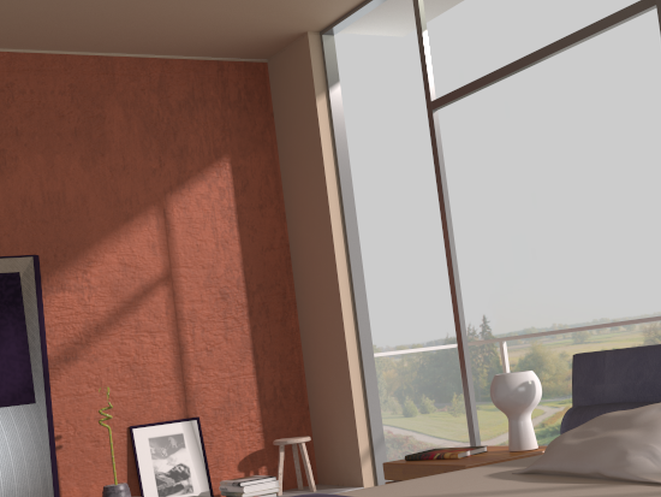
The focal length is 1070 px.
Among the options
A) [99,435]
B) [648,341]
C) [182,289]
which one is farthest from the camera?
[648,341]

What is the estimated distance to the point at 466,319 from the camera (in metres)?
23.3

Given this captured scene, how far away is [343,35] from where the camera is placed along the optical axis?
958 inches

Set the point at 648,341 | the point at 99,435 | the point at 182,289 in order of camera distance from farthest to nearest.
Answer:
1. the point at 648,341
2. the point at 182,289
3. the point at 99,435

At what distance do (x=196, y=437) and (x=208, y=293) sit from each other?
3.04 ft

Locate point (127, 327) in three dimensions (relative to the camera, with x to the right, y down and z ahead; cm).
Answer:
(-125, 49, 654)

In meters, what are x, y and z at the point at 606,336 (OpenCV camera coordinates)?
(5.89, 1.88, 22.79)

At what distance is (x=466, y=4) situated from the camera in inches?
943

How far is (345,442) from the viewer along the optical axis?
22.0ft

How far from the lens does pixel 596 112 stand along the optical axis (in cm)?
2325

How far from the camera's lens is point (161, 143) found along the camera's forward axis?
686 centimetres

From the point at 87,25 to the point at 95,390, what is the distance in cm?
215

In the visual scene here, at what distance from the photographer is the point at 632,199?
22964 mm

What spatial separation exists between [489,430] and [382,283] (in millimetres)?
3965

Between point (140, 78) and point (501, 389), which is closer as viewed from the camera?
point (501, 389)

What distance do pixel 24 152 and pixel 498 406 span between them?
3.37 meters

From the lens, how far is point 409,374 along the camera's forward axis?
23.4m

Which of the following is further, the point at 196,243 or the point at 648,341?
the point at 648,341

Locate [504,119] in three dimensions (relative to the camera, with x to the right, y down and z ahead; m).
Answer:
(3.79, -2.80, 23.58)

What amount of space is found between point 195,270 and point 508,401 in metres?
2.85

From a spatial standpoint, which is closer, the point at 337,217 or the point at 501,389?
the point at 501,389

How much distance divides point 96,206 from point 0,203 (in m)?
0.58

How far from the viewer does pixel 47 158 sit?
255 inches
